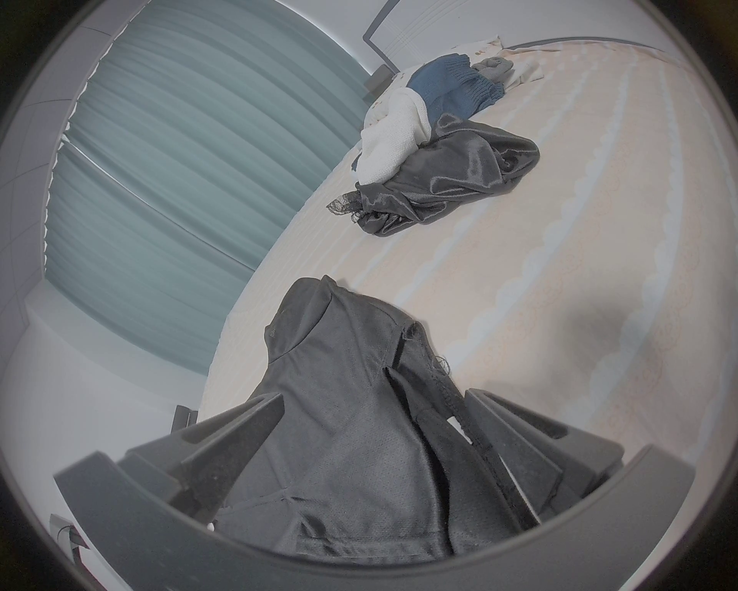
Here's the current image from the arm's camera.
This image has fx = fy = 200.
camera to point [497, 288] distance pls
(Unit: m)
0.126 meters.

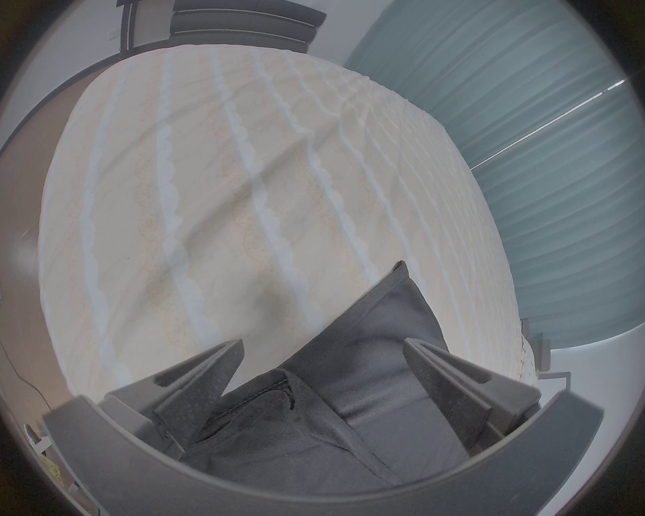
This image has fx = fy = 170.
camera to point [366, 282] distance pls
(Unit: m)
0.172 meters.

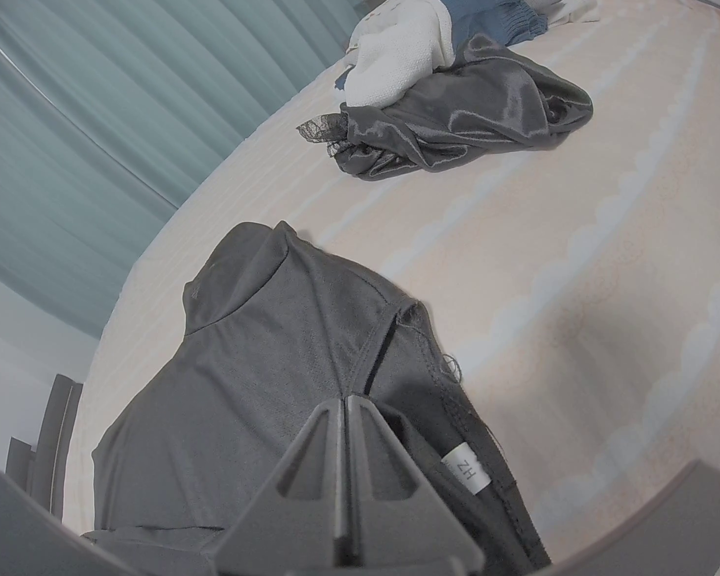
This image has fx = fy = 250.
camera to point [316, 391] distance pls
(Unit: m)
0.147 meters.

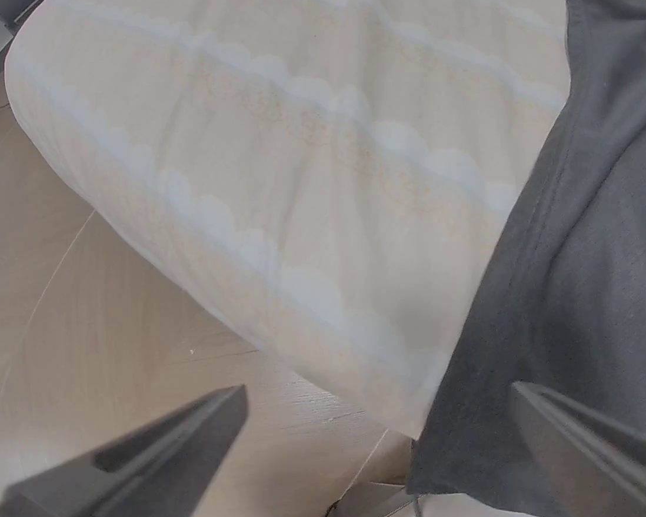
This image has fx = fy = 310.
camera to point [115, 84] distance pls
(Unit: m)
0.163 meters.

